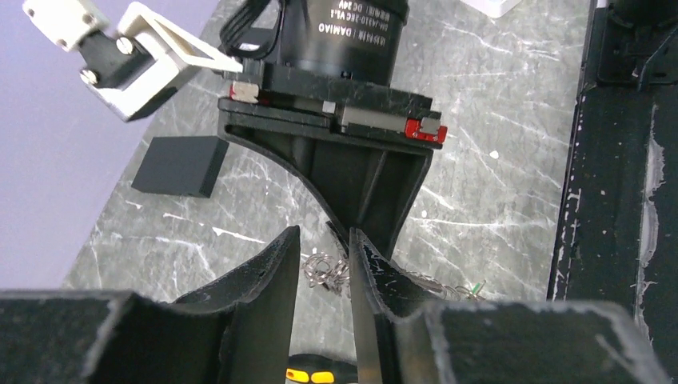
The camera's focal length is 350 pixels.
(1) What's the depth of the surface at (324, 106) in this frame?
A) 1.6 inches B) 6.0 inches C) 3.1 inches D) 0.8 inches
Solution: B
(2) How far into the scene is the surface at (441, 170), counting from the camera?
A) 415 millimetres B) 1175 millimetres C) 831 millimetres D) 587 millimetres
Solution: A
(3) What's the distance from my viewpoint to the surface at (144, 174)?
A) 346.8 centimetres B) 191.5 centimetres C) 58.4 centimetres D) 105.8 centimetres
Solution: C
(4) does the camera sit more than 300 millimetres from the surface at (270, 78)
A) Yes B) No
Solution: B
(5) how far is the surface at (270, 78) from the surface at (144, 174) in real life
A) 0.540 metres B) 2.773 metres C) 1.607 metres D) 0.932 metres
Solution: A
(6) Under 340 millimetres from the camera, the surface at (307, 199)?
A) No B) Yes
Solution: A
